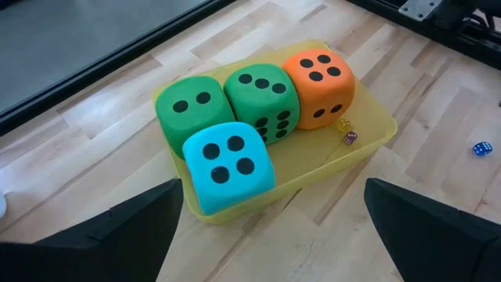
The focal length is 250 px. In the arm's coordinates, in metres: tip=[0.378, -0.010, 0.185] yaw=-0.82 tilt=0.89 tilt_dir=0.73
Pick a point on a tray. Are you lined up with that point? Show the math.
Tray: at (371, 125)
Where the gripper would land, going straight down: (258, 253)
Gap right in the picture ≈ 0.165 m
Gap up in the picture ≈ 0.168 m
Picture right, in the arm's axes = (cos(yaw), sin(yaw)) = (cos(-0.82), sin(-0.82)) = (0.682, -0.731)
Picture up, in the arm's axes = (-sin(yaw), cos(yaw)) = (0.731, 0.682)
Move = gap right × picture right + gap up × picture up = 0.165 × (0.682, -0.731) + 0.168 × (0.731, 0.682) = (0.235, -0.006) m
New position = tip + move = (0.378, -0.010) + (0.235, -0.006) = (0.613, -0.016) m
Length of the move = √(0.235² + (-0.006)²) = 0.235 m
Lined up (within 0.02 m)? 0.235 ≥ 0.02, so no
